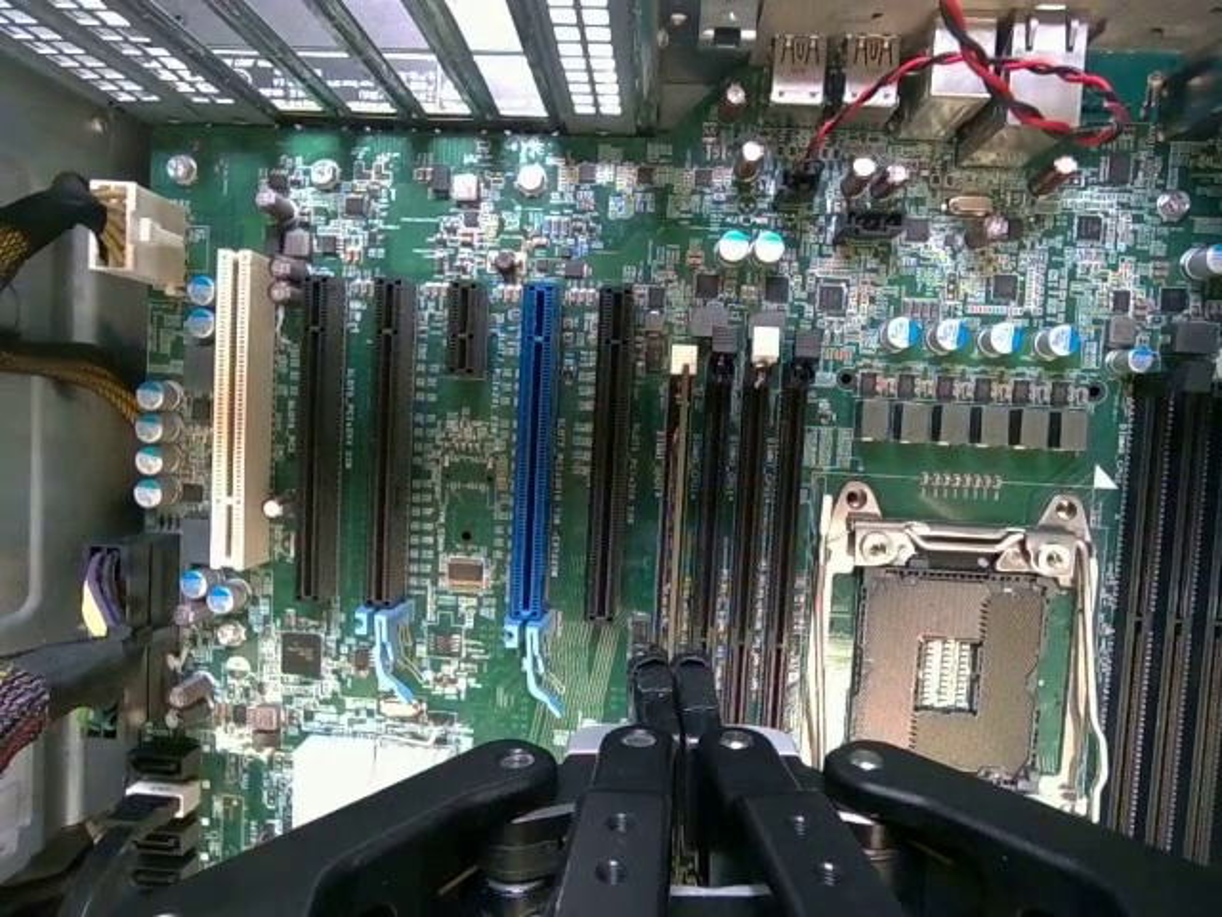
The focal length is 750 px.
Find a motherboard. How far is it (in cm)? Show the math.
Pixel: (541, 409)
Opposite edges: (141, 482), (1129, 434)
Size in pixels = sqrt((1129 - 141)^2 + (482 - 434)^2) = 989 px
Actual size ≈ 27.1 cm
Depth = focal length * actual size / size in pixels = 750 * 27.1 / 989 = 20.6 cm
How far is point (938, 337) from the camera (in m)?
0.19
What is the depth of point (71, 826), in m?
0.21
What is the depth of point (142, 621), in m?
0.20
